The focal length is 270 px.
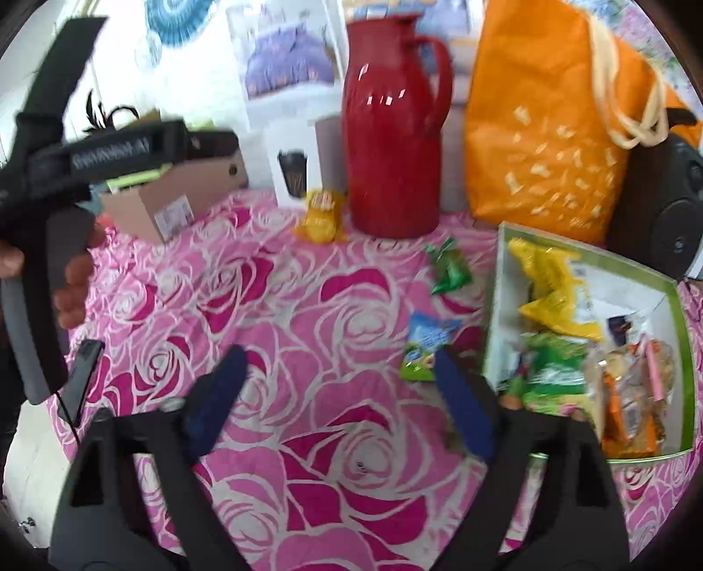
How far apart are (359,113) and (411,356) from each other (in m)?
0.267

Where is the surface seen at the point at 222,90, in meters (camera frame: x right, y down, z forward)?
(-0.243, -0.384, 0.423)

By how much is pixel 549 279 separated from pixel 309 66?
44.0cm

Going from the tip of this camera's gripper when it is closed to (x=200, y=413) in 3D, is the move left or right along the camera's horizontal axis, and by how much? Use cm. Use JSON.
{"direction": "left", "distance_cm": 4.2}

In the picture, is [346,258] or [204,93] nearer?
[346,258]

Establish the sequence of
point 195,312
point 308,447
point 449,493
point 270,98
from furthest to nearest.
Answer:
point 270,98 → point 195,312 → point 308,447 → point 449,493

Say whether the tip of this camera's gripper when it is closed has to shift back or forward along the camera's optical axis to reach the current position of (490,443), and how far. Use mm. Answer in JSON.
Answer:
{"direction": "back", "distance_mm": 75}

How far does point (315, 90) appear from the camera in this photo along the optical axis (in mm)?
369

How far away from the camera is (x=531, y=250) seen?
0.668 feet

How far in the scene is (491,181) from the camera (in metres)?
0.260

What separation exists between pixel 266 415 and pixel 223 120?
56.7 centimetres

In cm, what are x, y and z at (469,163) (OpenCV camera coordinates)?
(14.9, -12.9, 26.5)

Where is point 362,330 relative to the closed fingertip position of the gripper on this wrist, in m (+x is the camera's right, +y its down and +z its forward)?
(0.021, 0.014, 0.123)

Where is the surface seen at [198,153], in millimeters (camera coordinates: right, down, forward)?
(-73, -64, 116)

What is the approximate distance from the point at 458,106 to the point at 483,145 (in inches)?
4.30

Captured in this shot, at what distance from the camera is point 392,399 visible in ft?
0.659

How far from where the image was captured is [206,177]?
463 millimetres

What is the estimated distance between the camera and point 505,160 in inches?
9.51

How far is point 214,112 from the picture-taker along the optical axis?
0.470m

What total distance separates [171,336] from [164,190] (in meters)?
0.271

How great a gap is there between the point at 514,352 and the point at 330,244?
25.3 centimetres

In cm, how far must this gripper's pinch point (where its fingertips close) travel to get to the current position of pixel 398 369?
11.1

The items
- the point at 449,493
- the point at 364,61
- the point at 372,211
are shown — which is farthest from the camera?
the point at 372,211

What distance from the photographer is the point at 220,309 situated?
0.961 feet

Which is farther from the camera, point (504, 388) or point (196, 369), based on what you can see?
point (196, 369)

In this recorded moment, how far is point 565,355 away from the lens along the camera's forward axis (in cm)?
12.1

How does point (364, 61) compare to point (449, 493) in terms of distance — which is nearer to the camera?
point (449, 493)
